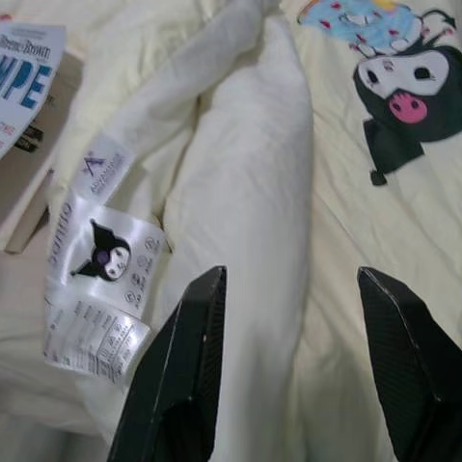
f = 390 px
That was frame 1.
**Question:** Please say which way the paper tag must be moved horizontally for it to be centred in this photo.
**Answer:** right

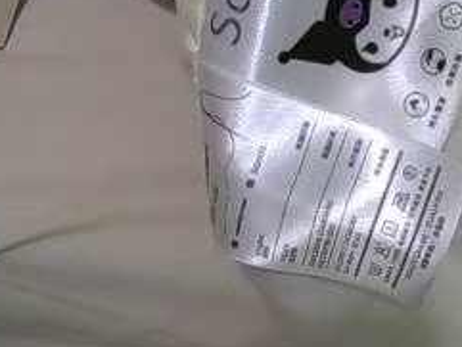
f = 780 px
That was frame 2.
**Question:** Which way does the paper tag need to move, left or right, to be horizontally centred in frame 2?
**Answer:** left

